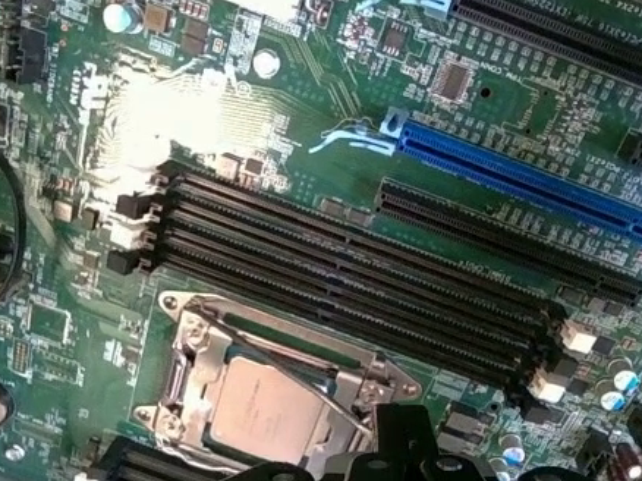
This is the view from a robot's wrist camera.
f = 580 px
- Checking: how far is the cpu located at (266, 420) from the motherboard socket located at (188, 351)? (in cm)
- That's roughly 4.0 centimeters.
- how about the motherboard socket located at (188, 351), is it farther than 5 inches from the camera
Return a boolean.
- True
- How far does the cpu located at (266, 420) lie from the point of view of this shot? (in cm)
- About 22.0 centimeters from the camera.
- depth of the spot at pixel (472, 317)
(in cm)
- I'd say 19.6 centimeters.
